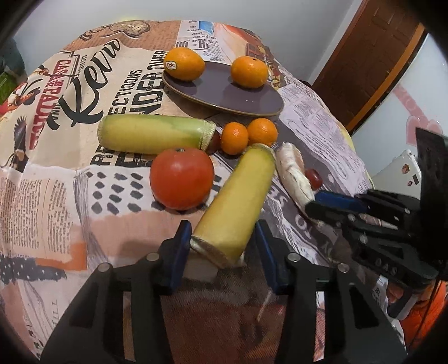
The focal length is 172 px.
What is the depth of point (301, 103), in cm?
29.8
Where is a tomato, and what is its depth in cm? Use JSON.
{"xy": [181, 178], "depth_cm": 11.1}
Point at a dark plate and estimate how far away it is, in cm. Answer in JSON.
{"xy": [224, 94], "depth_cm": 24.0}
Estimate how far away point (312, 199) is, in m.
0.149
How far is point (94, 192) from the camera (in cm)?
11.4
